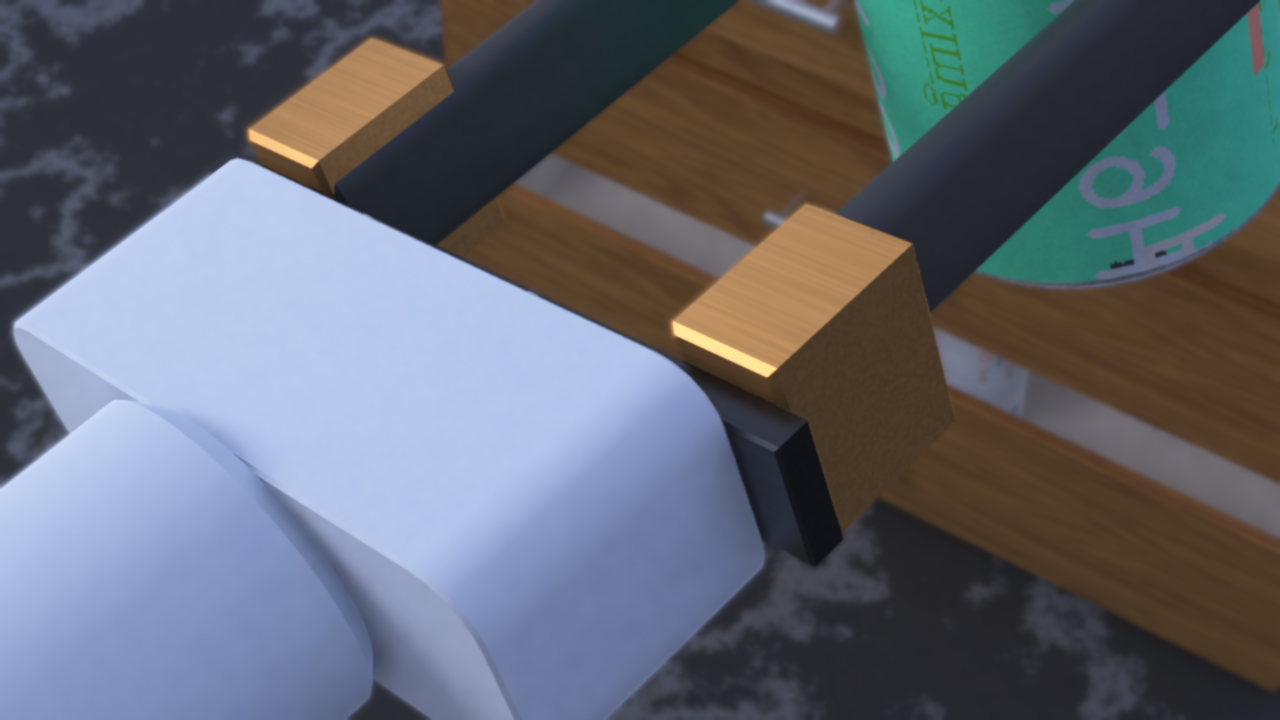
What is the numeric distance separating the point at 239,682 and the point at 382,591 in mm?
19

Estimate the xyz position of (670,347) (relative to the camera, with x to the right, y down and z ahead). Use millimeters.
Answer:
(23, -9, 1672)

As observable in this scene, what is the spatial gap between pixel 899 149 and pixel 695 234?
4.803 feet

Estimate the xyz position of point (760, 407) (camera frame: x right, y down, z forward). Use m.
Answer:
(0.014, 0.005, 0.259)

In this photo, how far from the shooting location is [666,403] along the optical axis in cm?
25.5

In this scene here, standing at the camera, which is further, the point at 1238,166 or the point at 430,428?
the point at 1238,166

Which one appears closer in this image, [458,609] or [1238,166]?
[458,609]

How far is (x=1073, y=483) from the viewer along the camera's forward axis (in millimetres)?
1500

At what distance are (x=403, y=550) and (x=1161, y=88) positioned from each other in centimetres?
13.4

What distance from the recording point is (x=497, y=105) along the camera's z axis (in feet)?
1.09

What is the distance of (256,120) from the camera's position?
77.17 inches

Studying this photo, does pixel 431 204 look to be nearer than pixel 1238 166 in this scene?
Yes

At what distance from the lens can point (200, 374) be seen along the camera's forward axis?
27.9 centimetres

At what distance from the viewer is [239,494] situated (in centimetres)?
25.8

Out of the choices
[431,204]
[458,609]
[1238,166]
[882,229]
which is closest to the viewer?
[458,609]

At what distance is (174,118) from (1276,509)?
3.236 ft

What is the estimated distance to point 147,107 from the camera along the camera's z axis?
1.98 m

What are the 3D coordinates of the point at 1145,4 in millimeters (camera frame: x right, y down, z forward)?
(68, -48, 304)

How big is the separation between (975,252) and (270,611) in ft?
0.34

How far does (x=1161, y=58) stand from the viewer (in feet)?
1.02

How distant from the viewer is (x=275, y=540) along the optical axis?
0.26m

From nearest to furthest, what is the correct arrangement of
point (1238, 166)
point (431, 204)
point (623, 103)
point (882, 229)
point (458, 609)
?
point (458, 609) < point (882, 229) < point (431, 204) < point (1238, 166) < point (623, 103)

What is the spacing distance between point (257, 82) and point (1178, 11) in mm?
1749
